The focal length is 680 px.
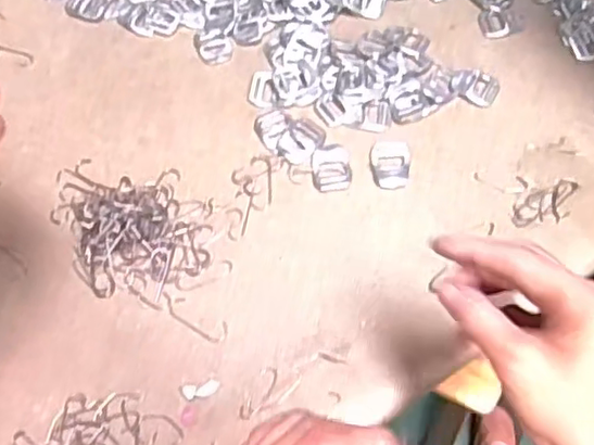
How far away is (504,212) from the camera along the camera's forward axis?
499 mm

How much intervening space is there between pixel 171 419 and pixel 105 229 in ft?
0.476

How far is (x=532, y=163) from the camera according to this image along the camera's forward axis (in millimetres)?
515

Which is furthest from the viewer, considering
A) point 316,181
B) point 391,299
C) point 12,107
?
point 12,107

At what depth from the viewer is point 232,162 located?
534 millimetres

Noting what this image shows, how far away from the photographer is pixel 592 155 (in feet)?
1.678

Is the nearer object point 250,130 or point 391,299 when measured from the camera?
point 391,299

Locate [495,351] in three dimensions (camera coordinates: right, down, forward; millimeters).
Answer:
(87, 57, 292)

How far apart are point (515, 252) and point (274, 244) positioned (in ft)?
0.746

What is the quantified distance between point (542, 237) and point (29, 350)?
37.1 centimetres

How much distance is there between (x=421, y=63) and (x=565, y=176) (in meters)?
0.154

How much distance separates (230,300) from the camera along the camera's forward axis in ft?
1.592

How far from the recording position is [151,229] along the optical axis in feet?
1.660

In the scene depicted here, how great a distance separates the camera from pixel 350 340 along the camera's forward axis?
46.1cm

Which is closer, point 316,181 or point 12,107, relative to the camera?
point 316,181

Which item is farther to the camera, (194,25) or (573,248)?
(194,25)

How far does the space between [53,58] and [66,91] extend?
0.136 ft

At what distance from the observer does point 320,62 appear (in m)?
0.565

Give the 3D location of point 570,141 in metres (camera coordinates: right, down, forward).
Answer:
(0.217, -0.064, 0.521)

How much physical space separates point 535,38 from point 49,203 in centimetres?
42.2

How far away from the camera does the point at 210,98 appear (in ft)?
1.864

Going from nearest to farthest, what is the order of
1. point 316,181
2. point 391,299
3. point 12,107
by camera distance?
point 391,299 → point 316,181 → point 12,107

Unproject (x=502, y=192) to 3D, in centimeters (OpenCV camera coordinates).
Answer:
(15.7, -2.3, 50.7)
